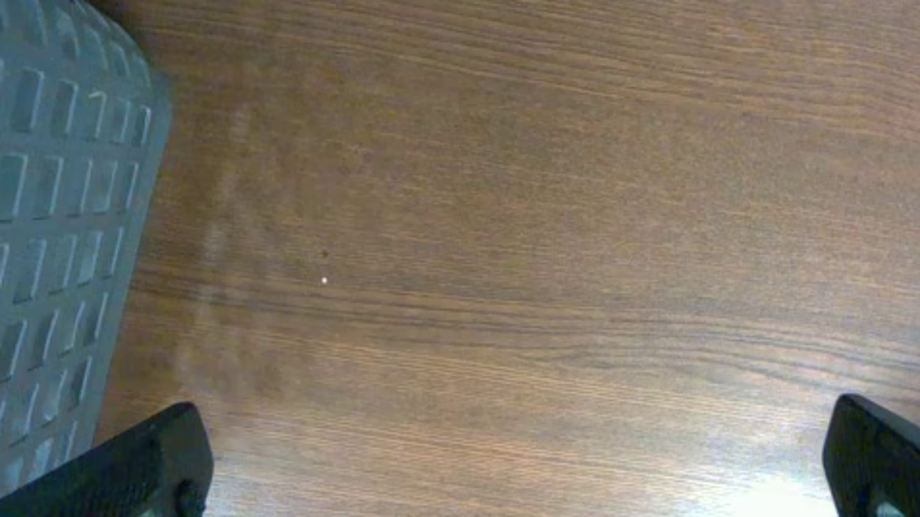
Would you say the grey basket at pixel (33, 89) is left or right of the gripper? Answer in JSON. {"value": "left"}
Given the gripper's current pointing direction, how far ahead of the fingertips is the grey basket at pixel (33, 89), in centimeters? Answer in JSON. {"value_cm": 17.1}
